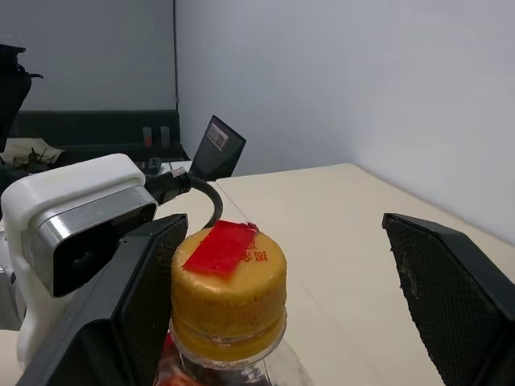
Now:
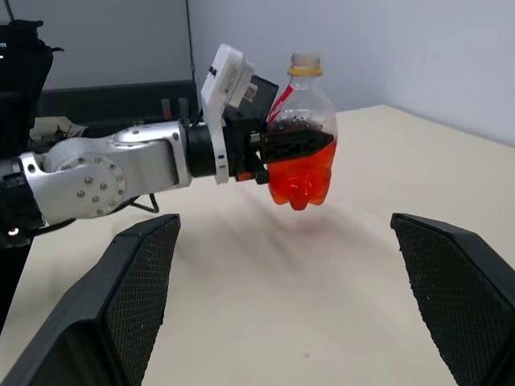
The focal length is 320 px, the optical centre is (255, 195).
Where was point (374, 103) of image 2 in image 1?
[342, 161]
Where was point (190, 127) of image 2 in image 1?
moved
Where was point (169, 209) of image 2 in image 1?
hidden
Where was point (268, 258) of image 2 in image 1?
hidden
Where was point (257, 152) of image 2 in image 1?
moved
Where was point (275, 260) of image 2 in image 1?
hidden
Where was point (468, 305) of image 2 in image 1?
on the gripper
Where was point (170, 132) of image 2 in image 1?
moved
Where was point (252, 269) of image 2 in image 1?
hidden
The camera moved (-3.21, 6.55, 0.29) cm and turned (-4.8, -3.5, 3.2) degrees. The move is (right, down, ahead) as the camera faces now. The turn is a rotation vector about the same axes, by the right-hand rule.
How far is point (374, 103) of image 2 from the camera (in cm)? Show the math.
Match in image 1: (342, 161)
Lens distortion: small
Corrected for the turn = (342, 161) rotated by (4.8, 3.5, -3.2) degrees = (362, 127)
Disparity in y = 127 - 103 = 24 px
Pixels from centre = 127 - 195 = -68 px
Depth = (focal length * move down - pixels from centre * move ahead) / disparity = (320 * 6.55 - (-68) * 0.29) / 24 = (2096 - (-19.72)) / 24 = 2115.72 / 24 = 88.2 cm
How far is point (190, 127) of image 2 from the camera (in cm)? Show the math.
Match in image 1: it moved, so can't triangulate
Estimated depth: about 29.3 cm
